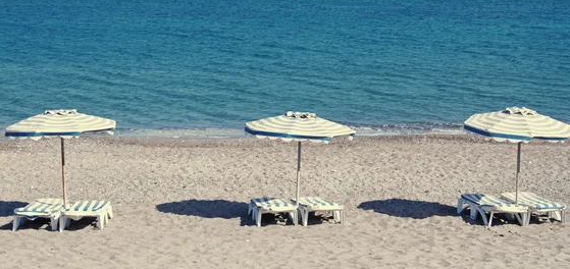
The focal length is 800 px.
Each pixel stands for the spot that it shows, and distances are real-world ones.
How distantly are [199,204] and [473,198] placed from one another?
5040 mm

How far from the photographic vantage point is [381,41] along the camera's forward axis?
148 feet

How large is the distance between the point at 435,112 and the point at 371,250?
15.6m

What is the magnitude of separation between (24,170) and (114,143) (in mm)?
4463

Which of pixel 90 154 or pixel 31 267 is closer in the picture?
pixel 31 267

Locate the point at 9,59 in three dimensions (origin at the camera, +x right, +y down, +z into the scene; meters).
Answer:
(-12.52, -3.41, 36.53)

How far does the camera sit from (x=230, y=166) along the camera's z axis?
58.8 ft

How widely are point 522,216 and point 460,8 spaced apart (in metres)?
57.7

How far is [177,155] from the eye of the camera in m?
19.1

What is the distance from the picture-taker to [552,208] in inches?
541

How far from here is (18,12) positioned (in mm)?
58317

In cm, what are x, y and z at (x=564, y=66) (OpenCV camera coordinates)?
(1288, -313, 3692)

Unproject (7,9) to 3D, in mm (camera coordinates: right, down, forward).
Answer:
(-20849, -9389, 60387)

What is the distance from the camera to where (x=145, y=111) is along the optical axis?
1052 inches

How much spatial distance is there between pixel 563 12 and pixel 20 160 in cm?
5525

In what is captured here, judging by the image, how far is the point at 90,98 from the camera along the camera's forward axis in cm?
2888

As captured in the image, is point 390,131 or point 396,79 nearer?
point 390,131

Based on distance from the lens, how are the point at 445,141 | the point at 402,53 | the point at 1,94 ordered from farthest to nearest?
the point at 402,53, the point at 1,94, the point at 445,141

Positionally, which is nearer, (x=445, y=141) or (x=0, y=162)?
(x=0, y=162)

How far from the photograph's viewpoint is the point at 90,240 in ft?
41.7

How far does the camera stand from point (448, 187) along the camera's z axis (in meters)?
16.4

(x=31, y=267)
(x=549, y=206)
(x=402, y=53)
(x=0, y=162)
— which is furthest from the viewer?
(x=402, y=53)

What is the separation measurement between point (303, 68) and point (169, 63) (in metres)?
6.17
